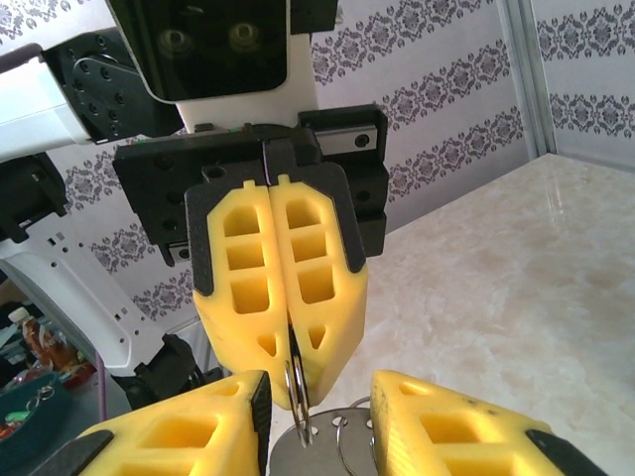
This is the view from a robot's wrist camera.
Q: How far from the camera would you say point <402, 317> is? [m] Use a full sentence.
A: The photo places point <402, 317> at a depth of 0.556 metres.
Q: How far from the camera would you say point <366, 403> is? [m] Use a full sentence.
A: The photo places point <366, 403> at a depth of 0.457 metres.
Q: How far from the camera would you say point <269, 140> is? [m] Use a full sentence.
A: The photo places point <269, 140> at a depth of 0.139 metres.
Q: How far from the camera would you say point <550, 326> is? [m] Use a full sentence.
A: The photo places point <550, 326> at a depth of 0.438 metres.
Q: How far from the camera would you say point <197, 161> is? [m] Use a full sentence.
A: The photo places point <197, 161> at a depth of 0.137 metres.
